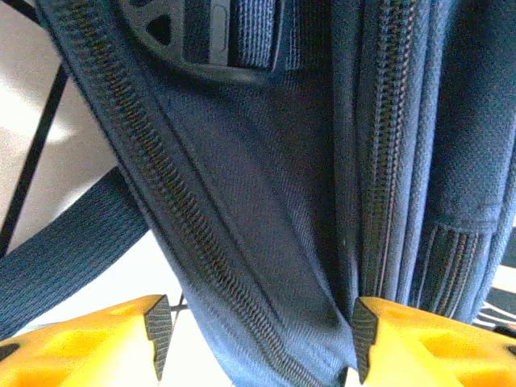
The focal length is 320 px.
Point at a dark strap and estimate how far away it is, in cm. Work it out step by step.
Pixel: (81, 243)
Endpoints: (40, 231), (84, 285)
Apparent size = sqrt((84 - 40)^2 + (285 - 231)^2) = 70 px
Real size: about 2.2 cm
Distance = focal length * real size / apparent size = 320 * 2.2 / 70 = 10.1 cm
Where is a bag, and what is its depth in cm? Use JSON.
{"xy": [391, 139], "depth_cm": 8.2}
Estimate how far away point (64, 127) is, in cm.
10.9
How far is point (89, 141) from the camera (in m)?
0.117
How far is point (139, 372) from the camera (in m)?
0.071
